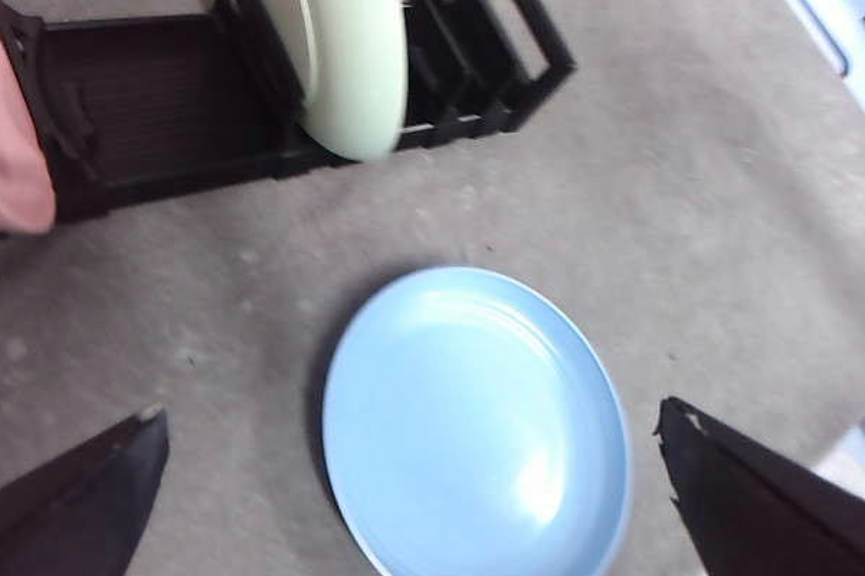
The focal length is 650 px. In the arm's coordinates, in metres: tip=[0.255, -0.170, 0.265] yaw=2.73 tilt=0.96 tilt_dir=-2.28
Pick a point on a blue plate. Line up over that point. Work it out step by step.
Blue plate: pixel (477, 438)
Where the gripper would land: (223, 564)
Gap right in the picture ≈ 0.135 m
Gap up in the picture ≈ 0.072 m
Picture right, in the arm's axes = (cos(yaw), sin(yaw)) = (cos(2.73), sin(2.73)) = (-0.916, 0.400)
Picture up, in the arm's axes = (-sin(yaw), cos(yaw)) = (-0.400, -0.916)
Move = gap right · picture right + gap up · picture up = 0.135 · (-0.916, 0.400) + 0.072 · (-0.400, -0.916) = (-0.152, -0.012) m
Goal = tip + move = (0.255, -0.170) + (-0.152, -0.012) = (0.103, -0.182) m
Distance to move = √((-0.152)² + (-0.012)²) = 0.152 m
Lined up before the move (within 0.02 m)? 0.152 ≥ 0.02, so no
